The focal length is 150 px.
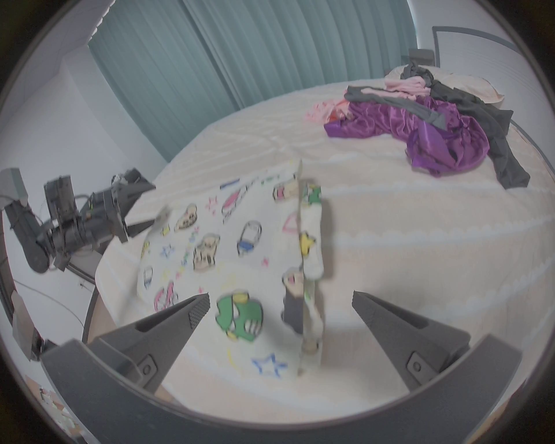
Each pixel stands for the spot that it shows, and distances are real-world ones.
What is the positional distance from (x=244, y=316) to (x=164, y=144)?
2.658 meters

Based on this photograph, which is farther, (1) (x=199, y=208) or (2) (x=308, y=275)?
(1) (x=199, y=208)

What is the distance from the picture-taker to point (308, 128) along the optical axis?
13.67 inches

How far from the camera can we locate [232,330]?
0.118 m

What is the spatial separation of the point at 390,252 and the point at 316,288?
0.083 m

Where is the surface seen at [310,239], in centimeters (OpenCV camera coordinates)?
(2.9, 1.5, 12.9)

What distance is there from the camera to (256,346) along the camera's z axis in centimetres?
10.6

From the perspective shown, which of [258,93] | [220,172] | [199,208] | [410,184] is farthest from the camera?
[258,93]

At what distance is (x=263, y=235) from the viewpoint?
148 mm

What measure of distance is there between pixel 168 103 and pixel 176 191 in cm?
186.0

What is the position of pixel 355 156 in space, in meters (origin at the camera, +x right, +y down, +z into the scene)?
(0.133, -0.111, 0.223)

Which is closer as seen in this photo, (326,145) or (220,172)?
(326,145)

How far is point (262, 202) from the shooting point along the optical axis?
167mm

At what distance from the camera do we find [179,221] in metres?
0.223

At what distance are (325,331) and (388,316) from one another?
76mm

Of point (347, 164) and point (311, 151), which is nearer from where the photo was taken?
point (347, 164)

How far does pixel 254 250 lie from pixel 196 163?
1.772 ft

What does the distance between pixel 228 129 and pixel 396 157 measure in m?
0.752

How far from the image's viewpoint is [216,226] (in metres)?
0.185

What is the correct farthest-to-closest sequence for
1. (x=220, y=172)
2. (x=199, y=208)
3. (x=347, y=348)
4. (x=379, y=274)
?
(x=220, y=172) > (x=199, y=208) > (x=379, y=274) > (x=347, y=348)

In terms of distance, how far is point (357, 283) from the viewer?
0.124m

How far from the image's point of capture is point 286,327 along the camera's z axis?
107 millimetres

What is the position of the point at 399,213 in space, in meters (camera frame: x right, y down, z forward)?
(0.142, -0.010, 0.145)
